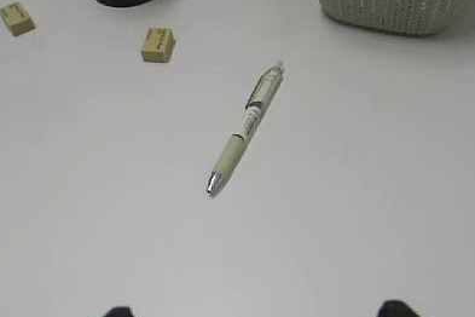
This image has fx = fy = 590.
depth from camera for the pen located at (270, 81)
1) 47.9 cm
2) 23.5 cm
1
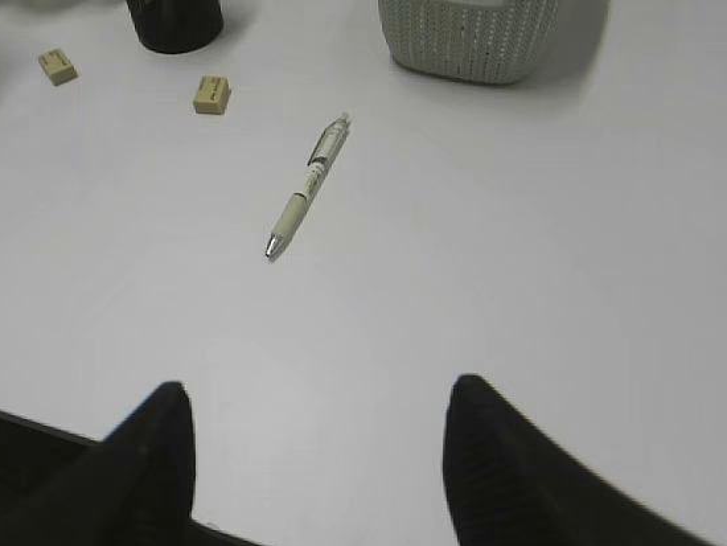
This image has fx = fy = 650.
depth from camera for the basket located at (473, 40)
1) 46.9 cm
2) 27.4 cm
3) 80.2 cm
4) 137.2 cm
1
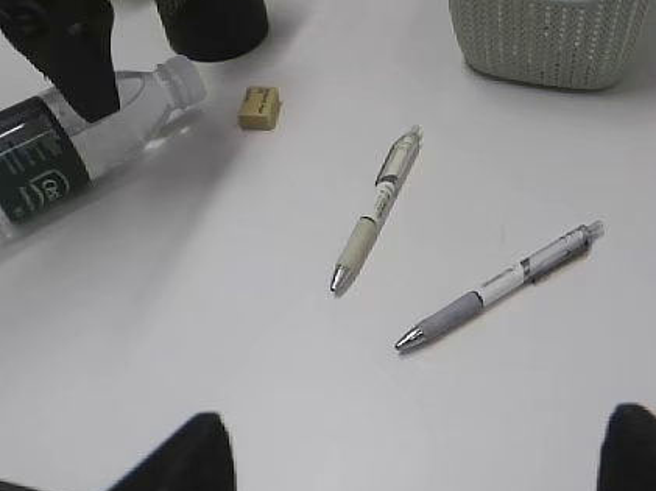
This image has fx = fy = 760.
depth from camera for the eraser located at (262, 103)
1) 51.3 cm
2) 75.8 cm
1
